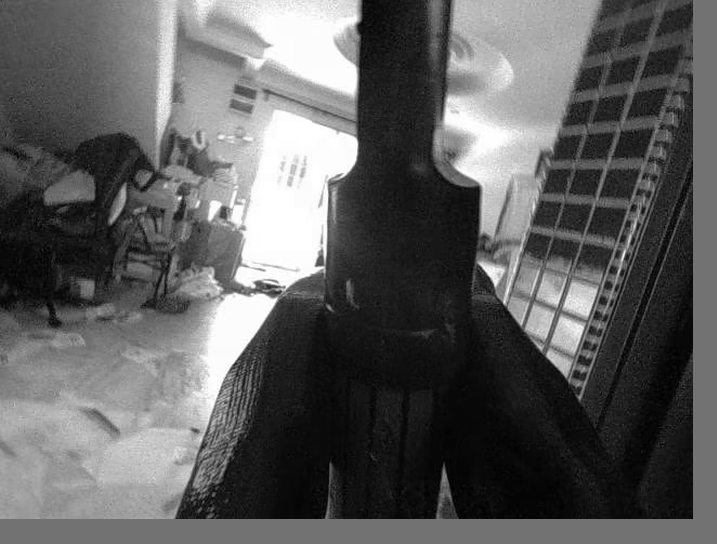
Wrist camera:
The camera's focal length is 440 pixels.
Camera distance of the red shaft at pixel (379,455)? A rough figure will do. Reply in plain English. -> Roughly 7cm from the viewpoint.
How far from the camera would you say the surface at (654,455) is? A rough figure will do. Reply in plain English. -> About 55cm.
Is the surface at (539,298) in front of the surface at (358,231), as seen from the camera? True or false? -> false
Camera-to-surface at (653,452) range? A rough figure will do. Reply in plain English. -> About 55cm from the camera.
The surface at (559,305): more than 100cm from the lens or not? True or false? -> false
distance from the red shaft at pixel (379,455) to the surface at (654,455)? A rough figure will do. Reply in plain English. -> ~65cm
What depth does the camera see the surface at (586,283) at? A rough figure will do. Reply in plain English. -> Estimated at 58cm.
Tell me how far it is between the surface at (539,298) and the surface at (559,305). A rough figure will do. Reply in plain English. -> Best guess: 3cm.
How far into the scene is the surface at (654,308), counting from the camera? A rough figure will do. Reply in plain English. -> 54cm.
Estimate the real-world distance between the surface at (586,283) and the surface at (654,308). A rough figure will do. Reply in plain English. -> Close to 8cm.
